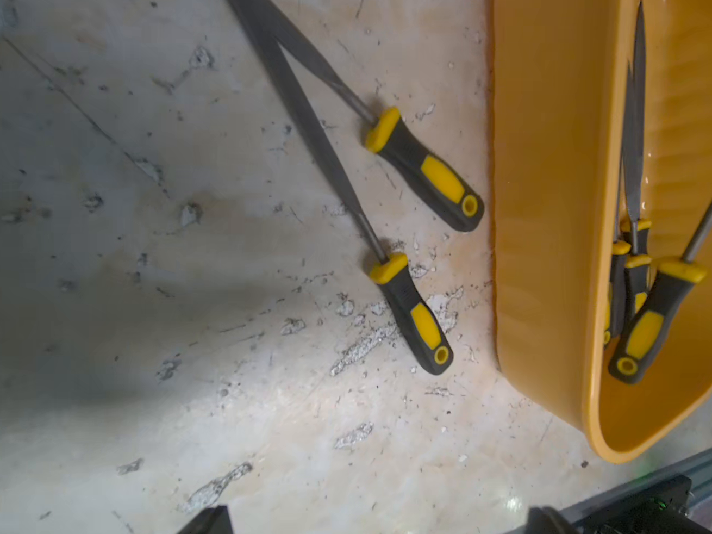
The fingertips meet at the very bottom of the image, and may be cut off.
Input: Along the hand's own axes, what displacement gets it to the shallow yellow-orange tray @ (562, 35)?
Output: right: 6.4 cm, up: 11.4 cm and forward: 9.9 cm
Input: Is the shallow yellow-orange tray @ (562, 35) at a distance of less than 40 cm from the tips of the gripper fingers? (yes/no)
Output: yes
